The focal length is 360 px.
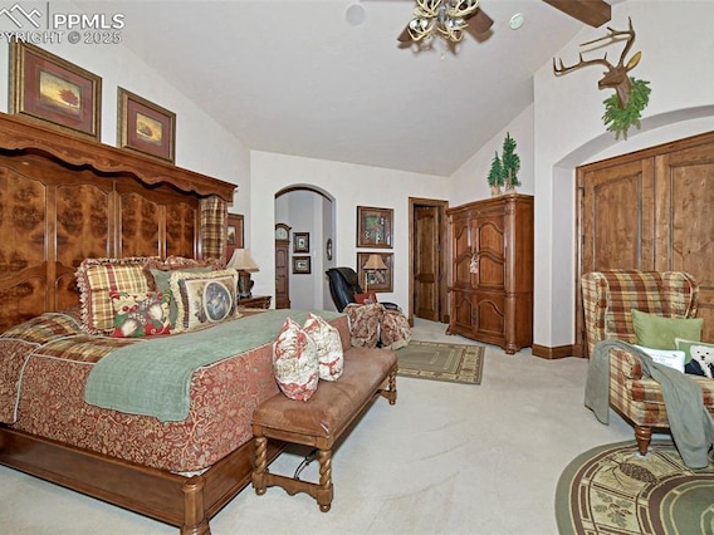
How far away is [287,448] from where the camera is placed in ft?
7.73

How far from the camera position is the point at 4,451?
6.99ft

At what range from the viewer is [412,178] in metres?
6.53

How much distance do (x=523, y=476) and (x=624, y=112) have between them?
3422mm

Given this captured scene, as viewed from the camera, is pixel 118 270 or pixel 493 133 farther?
pixel 493 133

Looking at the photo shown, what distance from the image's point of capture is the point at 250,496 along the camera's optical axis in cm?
188

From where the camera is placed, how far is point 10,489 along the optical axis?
1.98 metres

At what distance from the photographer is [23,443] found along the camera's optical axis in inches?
80.0

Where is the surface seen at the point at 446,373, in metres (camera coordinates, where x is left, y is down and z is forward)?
(-0.94, 1.11, 3.74)

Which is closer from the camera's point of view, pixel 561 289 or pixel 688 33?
pixel 688 33

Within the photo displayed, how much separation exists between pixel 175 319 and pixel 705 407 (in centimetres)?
342

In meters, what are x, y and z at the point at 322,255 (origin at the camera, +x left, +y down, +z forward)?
(0.71, -0.25, 7.66)

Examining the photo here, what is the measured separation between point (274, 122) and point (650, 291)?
4.36 m

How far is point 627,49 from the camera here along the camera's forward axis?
330 cm

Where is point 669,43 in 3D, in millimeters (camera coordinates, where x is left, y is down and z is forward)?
(-2768, -1986, 3106)

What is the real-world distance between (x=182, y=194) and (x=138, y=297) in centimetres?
165

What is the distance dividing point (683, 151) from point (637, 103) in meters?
0.64

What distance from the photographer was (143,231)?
350cm

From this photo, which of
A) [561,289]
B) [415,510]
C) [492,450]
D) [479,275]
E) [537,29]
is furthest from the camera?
[479,275]

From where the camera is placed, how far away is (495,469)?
6.73ft

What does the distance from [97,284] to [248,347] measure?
1.41 m

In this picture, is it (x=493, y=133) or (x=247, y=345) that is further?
(x=493, y=133)

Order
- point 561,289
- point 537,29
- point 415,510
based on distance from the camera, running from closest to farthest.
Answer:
point 415,510, point 537,29, point 561,289
